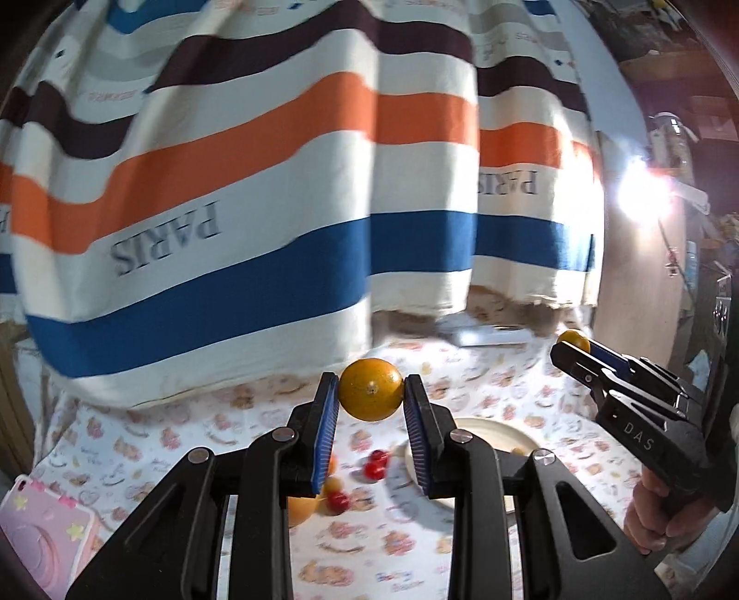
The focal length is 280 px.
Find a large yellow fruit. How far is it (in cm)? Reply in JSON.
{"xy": [370, 386], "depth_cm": 10.8}
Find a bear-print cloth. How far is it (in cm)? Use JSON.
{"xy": [391, 544], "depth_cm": 20.3}
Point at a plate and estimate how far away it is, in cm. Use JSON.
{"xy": [501, 436], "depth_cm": 36.1}
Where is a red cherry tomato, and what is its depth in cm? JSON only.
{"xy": [340, 501], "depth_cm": 24.5}
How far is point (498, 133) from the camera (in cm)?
33.5
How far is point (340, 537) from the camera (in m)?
0.210
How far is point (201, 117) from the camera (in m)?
0.196
